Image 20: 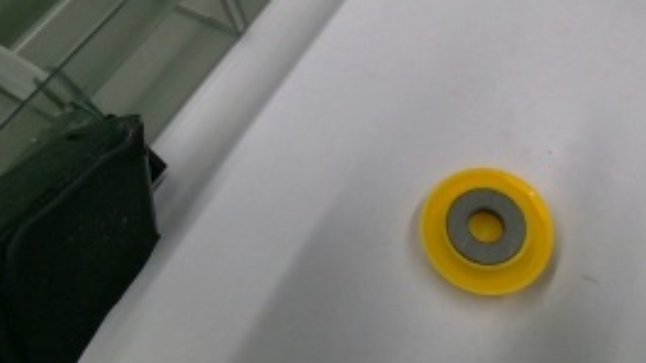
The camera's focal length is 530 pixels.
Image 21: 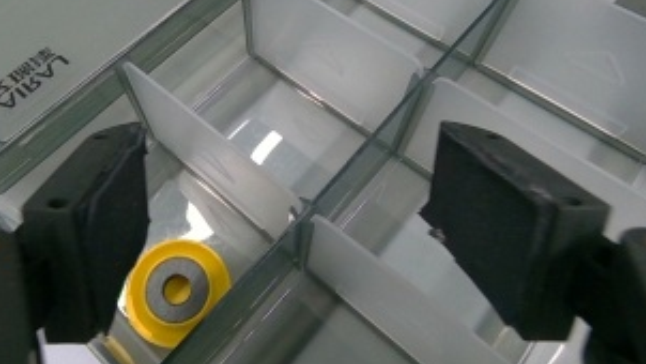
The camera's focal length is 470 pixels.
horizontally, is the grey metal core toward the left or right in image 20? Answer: Right
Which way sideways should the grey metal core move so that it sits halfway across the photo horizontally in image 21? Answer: Right
